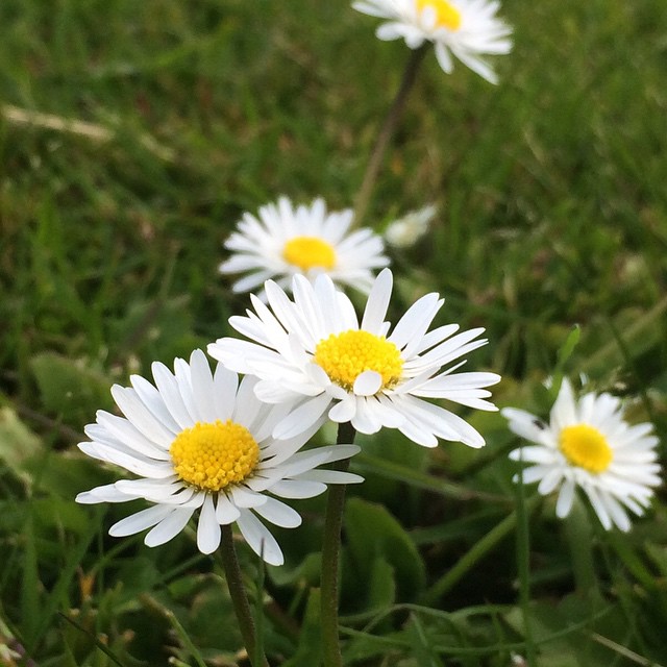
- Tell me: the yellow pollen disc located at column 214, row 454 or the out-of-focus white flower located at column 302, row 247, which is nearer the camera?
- The yellow pollen disc
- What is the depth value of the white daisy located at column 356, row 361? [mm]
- 102 millimetres
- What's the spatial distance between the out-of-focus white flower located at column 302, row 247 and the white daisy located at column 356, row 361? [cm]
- 7.3 centimetres
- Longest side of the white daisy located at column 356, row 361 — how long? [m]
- 0.023 metres
